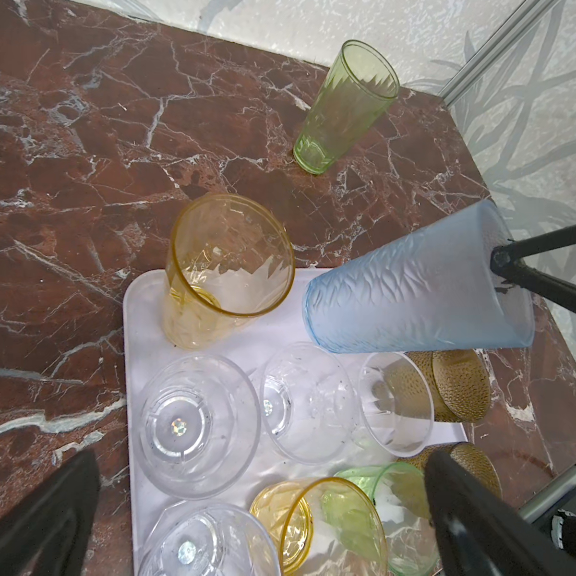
end effector to the tray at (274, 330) axial: 23.8 cm
L/R of the tray w.r.t. gripper: right
